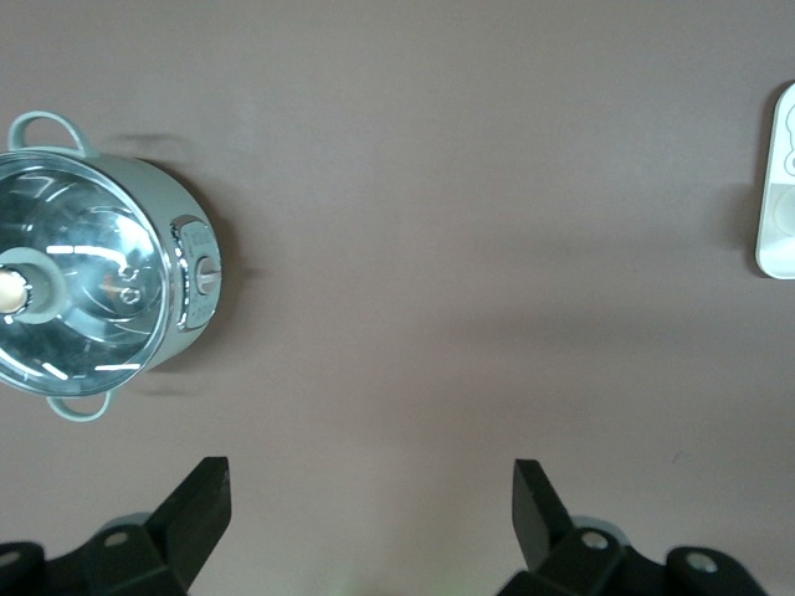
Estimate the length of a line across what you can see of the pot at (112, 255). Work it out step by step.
Actual size ≈ 25.7 cm
Edges: (110, 155), (110, 404)
Size in pixels = 404 - 155 = 249 px
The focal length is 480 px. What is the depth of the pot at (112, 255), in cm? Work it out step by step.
Depth = focal length · actual size / size in pixels = 480 · 25.7 / 249 = 49.5 cm
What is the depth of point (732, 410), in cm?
60.4
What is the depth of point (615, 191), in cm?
55.4
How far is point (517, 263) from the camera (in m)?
0.575
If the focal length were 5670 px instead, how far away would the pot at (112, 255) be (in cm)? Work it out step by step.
Depth = focal length · actual size / size in pixels = 5670 · 25.7 / 249 = 585.2 cm
